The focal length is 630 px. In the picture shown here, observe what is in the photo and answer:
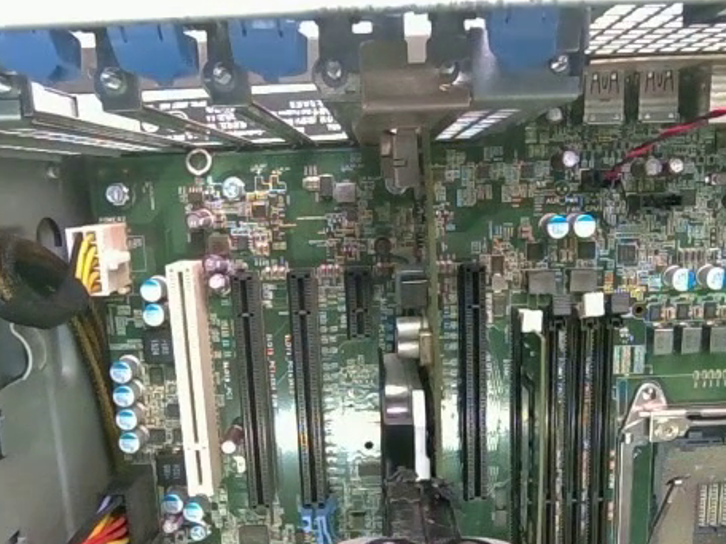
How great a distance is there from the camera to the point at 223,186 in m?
0.224

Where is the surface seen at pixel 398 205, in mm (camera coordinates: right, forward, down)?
(13, 225, -23)

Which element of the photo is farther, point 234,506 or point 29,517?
point 234,506

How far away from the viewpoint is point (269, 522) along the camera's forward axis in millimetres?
241

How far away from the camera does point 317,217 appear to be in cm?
22.6

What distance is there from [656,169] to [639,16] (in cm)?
8.9

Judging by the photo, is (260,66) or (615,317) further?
(615,317)

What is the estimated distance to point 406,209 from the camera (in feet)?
0.738

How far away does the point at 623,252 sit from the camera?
0.733ft

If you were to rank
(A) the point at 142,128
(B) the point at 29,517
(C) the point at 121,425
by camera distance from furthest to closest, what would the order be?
(C) the point at 121,425 → (B) the point at 29,517 → (A) the point at 142,128

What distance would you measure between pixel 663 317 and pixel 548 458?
0.223ft

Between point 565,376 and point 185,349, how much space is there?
0.454ft

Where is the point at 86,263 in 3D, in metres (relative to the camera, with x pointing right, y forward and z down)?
(-0.088, 0.202, -0.003)

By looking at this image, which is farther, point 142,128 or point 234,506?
point 234,506

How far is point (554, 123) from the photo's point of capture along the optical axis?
0.717ft

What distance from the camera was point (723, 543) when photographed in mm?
235

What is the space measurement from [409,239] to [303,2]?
0.155 metres

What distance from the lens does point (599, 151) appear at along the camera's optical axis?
22.0cm

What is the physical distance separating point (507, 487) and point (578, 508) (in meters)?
0.030

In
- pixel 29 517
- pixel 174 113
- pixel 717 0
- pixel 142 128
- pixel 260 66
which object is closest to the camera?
pixel 717 0

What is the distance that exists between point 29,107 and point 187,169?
0.106 m

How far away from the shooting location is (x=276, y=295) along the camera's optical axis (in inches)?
9.07

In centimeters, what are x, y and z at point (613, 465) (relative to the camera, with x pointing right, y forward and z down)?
(9.6, 23.3, 7.4)
